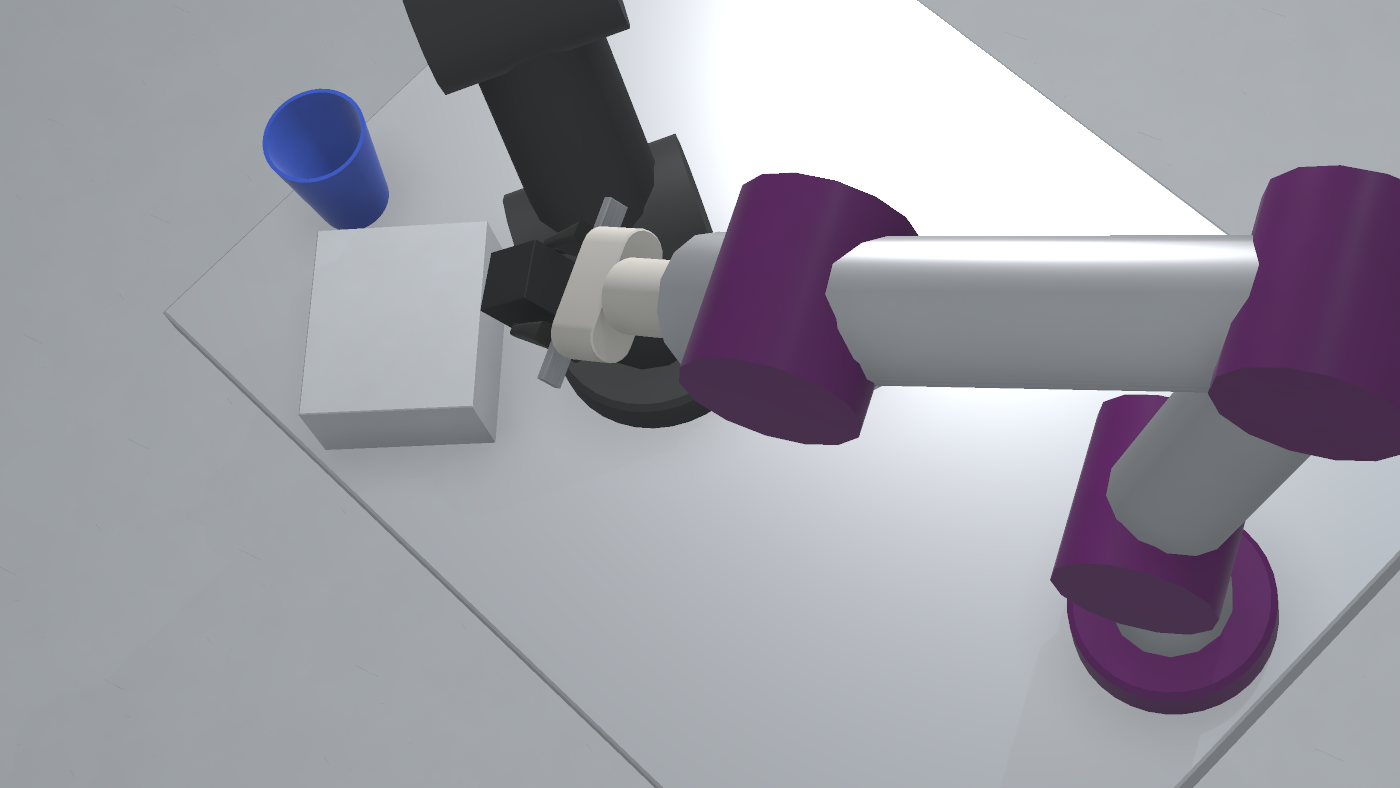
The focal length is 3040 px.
the box at column 402, row 338 depth estimate: 2.1 m
distance from the cup at column 327, row 157 to the cube at column 525, row 283: 0.5 m
more distant: the cube at column 525, row 283 or the point at column 1318, row 752: the point at column 1318, row 752
the cup at column 327, row 157 depth from viewpoint: 2.2 m
viewer distance to the point at column 34, row 777: 2.7 m
the point at column 793, row 339 z distance from camera: 1.5 m
